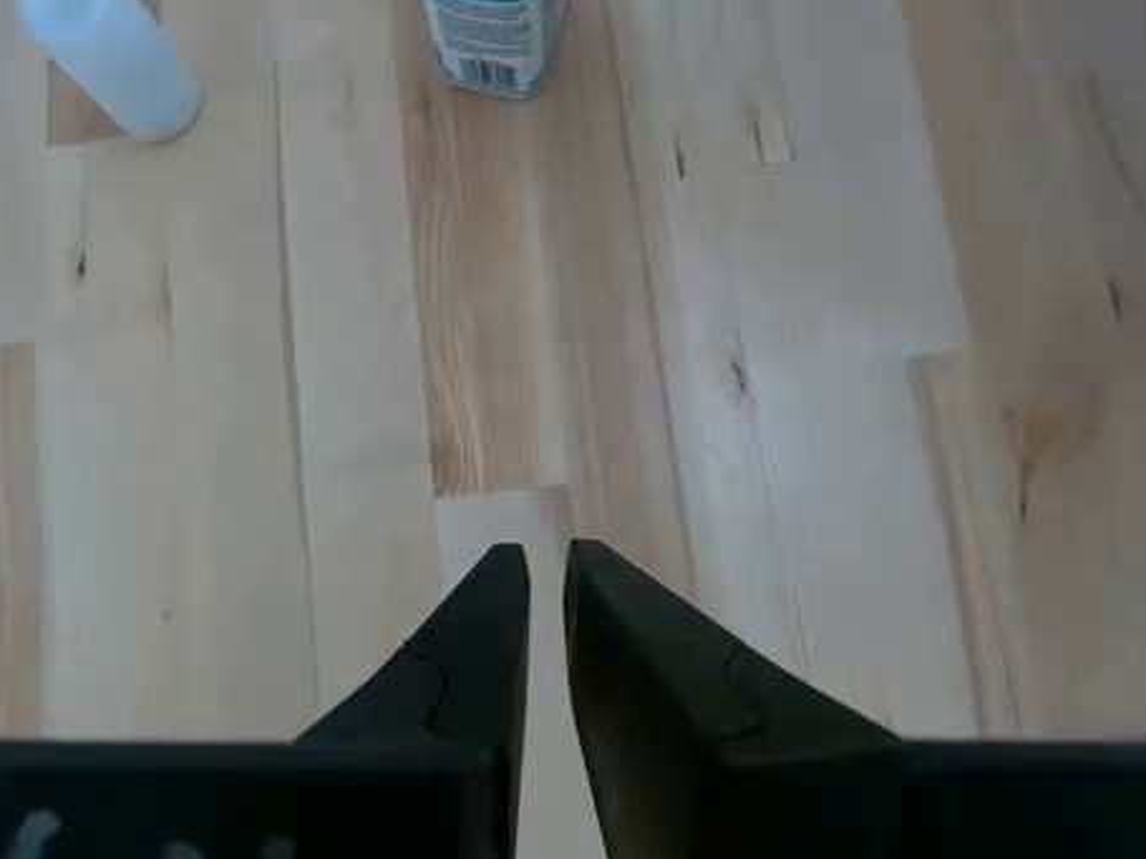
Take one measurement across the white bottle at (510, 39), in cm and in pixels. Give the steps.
True size ≈ 4.0 cm
Edges: (436, 39), (557, 39)
Size in pixels = 557 - 436 = 121 px
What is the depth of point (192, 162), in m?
0.29
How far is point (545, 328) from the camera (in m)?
0.27
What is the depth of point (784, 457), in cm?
25.4
